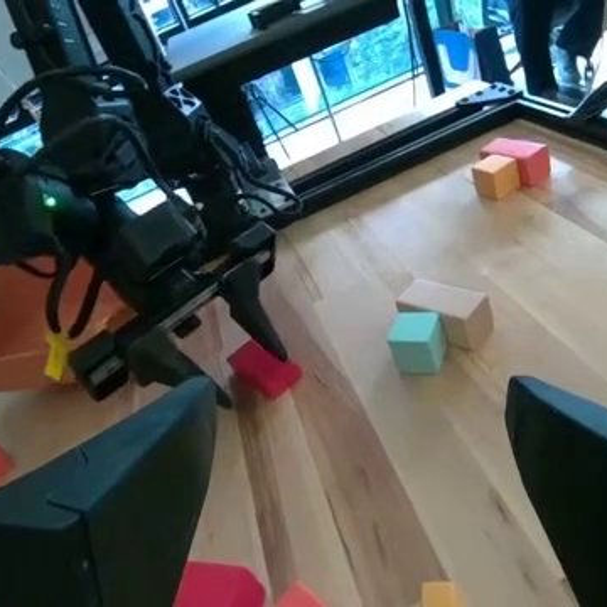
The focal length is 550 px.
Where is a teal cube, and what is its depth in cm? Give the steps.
Pixel: (415, 339)
Endpoints: (417, 312), (417, 373)
Apparent size = 373 - 312 = 61 px
Actual size ≈ 4.1 cm
Depth = focal length × actual size / apparent size = 550 × 4.1 / 61 = 37.0 cm
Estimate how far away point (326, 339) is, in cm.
44.3
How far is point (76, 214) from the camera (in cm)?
38.3
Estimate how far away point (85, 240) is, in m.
0.396
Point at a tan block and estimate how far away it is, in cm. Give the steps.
Pixel: (494, 171)
Endpoints: (474, 182), (519, 173)
Apparent size = √((519 - 474)² + (182 - 173)²) = 46 px
Actual size ≈ 4.1 cm
Depth = focal length × actual size / apparent size = 550 × 4.1 / 46 = 49.0 cm
